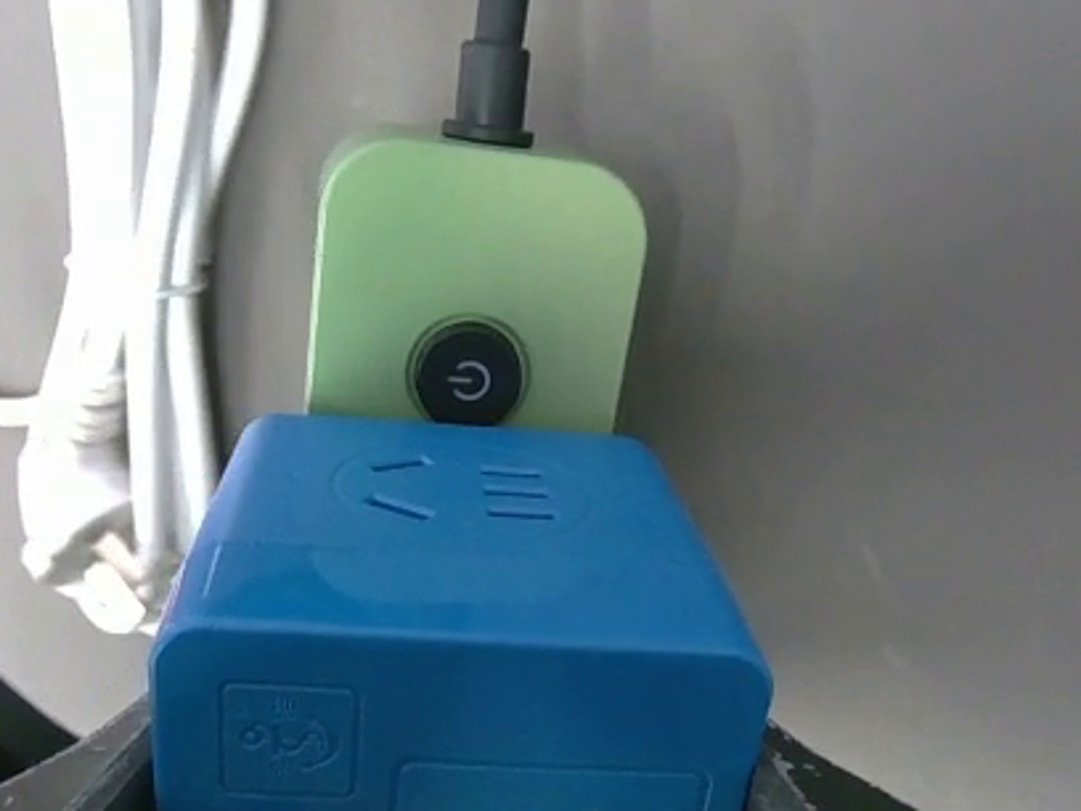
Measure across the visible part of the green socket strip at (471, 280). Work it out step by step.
Actual span ≈ 4.5 cm
Endpoints: (315, 269), (637, 292)
Apparent span = √((637 - 315)² + (292 - 269)²) = 323 px
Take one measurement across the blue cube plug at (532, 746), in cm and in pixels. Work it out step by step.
Actual span ≈ 5.7 cm
Endpoints: (153, 741), (757, 749)
Apparent span = √((757 - 153)² + (749 - 741)²) = 604 px
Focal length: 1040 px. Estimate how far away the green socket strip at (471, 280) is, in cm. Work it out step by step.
Depth = focal length × actual span / apparent span = 1040 × 4.5 / 323 = 14.5 cm
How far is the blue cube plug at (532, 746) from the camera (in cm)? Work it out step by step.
Depth = focal length × actual span / apparent span = 1040 × 5.7 / 604 = 9.8 cm
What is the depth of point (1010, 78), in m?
0.133
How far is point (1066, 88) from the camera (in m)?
0.130
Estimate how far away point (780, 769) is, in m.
0.103
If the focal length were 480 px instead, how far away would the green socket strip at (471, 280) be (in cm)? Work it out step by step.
Depth = focal length × actual span / apparent span = 480 × 4.5 / 323 = 6.7 cm
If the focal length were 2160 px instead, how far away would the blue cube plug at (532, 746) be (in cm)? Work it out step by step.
Depth = focal length × actual span / apparent span = 2160 × 5.7 / 604 = 20.4 cm
